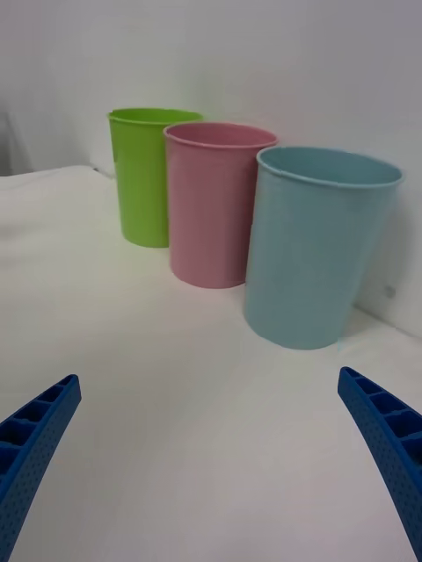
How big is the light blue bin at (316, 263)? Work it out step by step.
True size: about 26.3 cm
Edge pixels: (313, 349), (331, 149)
Size in the image = sqrt((331 - 313)^2 + (349 - 149)^2) = 201 px
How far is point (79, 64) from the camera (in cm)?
86.9
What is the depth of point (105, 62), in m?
0.79
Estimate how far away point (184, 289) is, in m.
0.55
